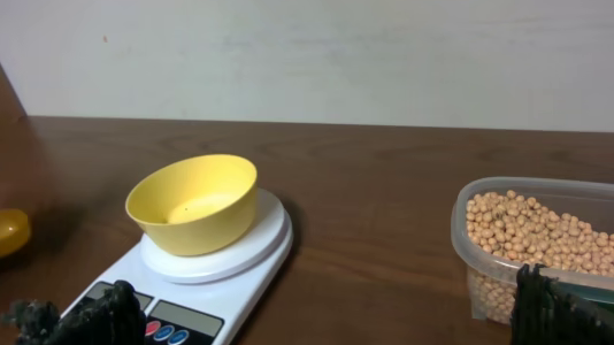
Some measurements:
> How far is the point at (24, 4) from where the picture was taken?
approx. 77.3 cm
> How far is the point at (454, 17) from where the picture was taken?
approx. 50.2 cm
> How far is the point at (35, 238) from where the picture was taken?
approx. 45.9 cm
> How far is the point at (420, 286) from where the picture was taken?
approx. 31.0 cm
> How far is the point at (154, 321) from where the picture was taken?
approx. 29.0 cm
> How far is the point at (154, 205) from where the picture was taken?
approx. 35.8 cm
